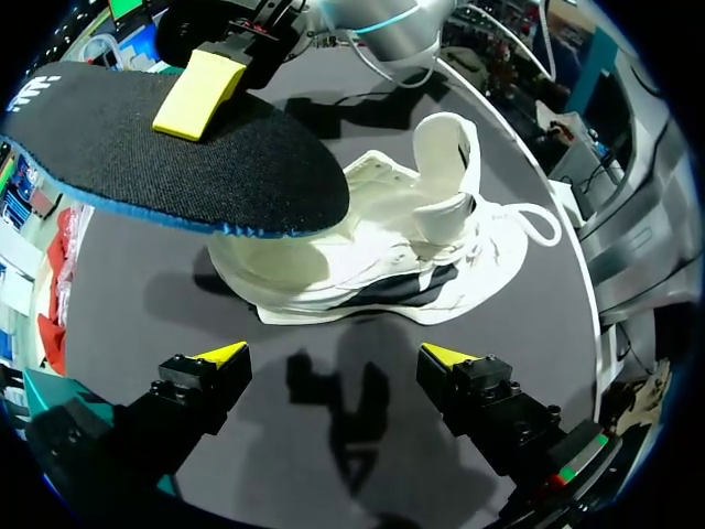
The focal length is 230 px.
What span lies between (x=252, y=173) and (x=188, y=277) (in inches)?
8.92

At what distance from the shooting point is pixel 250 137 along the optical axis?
0.081 metres

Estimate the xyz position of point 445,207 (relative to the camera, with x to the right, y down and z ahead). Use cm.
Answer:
(3.9, -2.1, 8.1)

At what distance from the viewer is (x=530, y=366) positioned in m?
0.183

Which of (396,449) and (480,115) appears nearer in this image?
(396,449)

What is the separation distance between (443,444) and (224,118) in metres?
0.295

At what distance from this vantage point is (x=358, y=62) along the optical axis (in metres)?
0.478

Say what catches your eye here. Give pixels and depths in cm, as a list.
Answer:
- insole (165, 143): 5.5 cm

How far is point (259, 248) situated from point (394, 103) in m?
0.404

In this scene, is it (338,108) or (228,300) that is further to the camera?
(338,108)

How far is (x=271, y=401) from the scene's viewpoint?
0.185 meters

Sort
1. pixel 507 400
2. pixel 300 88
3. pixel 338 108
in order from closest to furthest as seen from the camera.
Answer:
pixel 507 400, pixel 338 108, pixel 300 88

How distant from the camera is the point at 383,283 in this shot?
144mm

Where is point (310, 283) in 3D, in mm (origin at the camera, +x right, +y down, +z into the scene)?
(-20, 13, 143)

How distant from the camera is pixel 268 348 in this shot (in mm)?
206

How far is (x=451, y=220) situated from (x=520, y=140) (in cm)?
50.6

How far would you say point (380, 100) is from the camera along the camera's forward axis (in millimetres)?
370

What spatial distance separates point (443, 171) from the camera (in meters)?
0.118
